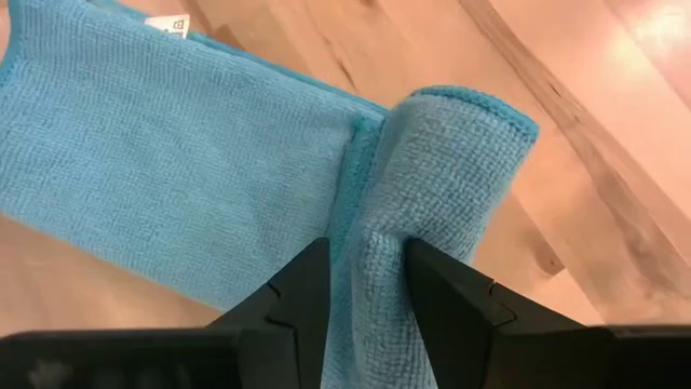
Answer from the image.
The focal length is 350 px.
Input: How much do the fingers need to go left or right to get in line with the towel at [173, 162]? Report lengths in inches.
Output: 3.3 in to the left
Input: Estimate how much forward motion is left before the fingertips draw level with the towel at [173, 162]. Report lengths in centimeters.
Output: about 4.8 cm
